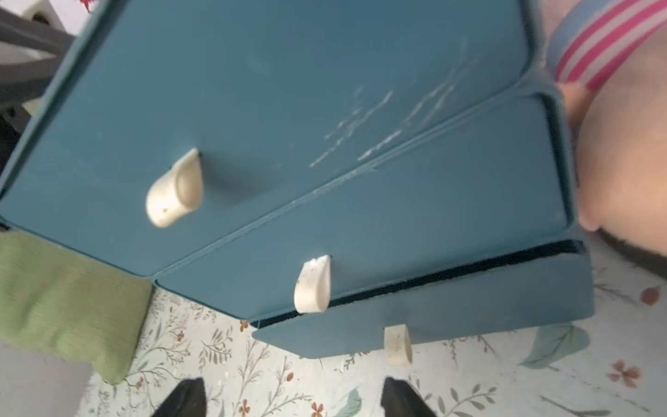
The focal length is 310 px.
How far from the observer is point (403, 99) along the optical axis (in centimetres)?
8.2

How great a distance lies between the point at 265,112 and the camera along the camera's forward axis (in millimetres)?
83

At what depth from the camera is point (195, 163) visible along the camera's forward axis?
91 millimetres

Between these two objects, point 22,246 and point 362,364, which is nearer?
point 362,364

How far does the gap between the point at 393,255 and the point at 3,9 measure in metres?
0.210

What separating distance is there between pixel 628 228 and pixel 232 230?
0.507 feet

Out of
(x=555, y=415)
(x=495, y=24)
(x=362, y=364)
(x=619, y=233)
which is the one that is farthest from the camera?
(x=362, y=364)

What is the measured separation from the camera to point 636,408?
0.157 m

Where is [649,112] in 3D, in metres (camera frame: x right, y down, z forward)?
(0.112, -0.032, 0.130)

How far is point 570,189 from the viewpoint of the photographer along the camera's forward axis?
0.361 feet

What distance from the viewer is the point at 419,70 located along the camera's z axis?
0.076m

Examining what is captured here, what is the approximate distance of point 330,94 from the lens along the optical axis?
8.0cm

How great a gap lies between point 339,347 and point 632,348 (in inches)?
6.03

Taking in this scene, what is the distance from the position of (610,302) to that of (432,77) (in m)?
0.173

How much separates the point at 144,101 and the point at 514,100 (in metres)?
0.095

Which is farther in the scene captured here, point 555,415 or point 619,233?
point 555,415

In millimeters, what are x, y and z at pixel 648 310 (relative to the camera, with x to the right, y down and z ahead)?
(151, 47, 171)

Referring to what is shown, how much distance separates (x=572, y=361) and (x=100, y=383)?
0.612 m

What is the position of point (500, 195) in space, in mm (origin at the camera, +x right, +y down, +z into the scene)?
(54, -4, 111)

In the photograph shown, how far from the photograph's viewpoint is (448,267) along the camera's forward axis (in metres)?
0.149

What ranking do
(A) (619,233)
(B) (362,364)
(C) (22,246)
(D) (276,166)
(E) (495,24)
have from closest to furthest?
1. (E) (495,24)
2. (D) (276,166)
3. (A) (619,233)
4. (B) (362,364)
5. (C) (22,246)

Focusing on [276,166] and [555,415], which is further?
[555,415]

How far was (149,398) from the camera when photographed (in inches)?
14.33
